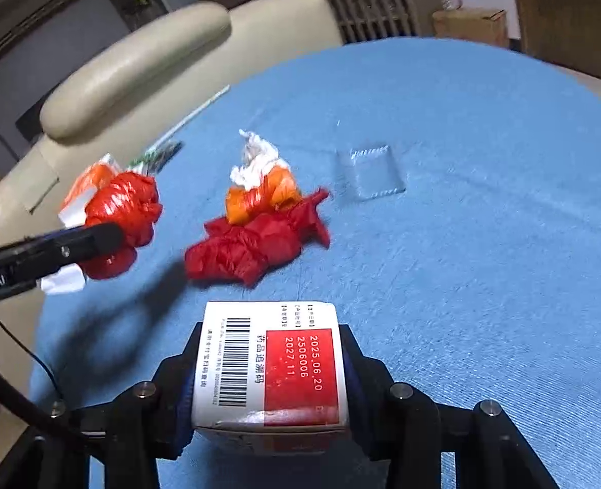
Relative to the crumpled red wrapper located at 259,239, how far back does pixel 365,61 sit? 0.270 m
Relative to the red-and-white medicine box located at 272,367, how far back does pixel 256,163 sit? 0.200 m
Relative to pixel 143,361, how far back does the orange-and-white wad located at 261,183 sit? 0.045 m
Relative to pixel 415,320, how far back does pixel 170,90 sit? 0.452 m
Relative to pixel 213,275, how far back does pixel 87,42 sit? 2.517 m
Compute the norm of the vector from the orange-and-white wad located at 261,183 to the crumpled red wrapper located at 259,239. 0.064 m
